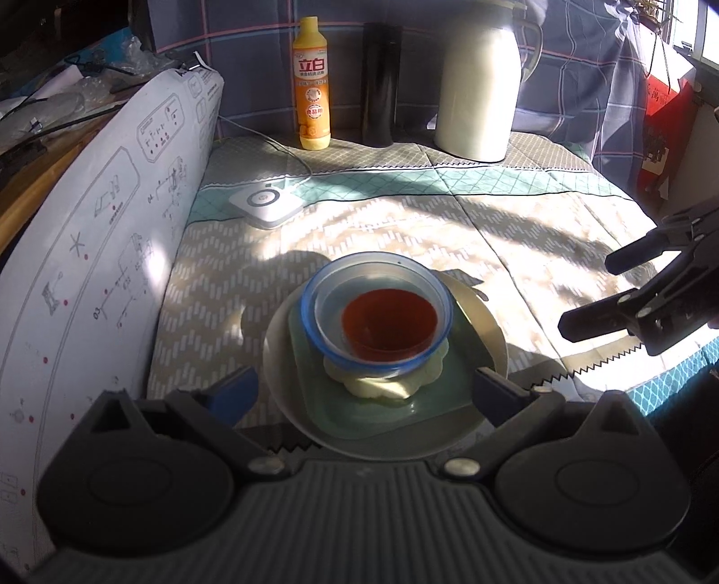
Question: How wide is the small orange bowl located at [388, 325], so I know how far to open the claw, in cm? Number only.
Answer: 6.5

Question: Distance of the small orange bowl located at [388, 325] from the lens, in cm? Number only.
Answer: 24.3

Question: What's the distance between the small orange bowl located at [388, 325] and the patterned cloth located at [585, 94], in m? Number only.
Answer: 0.852

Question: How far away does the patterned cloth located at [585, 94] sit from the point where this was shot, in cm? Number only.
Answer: 61.2

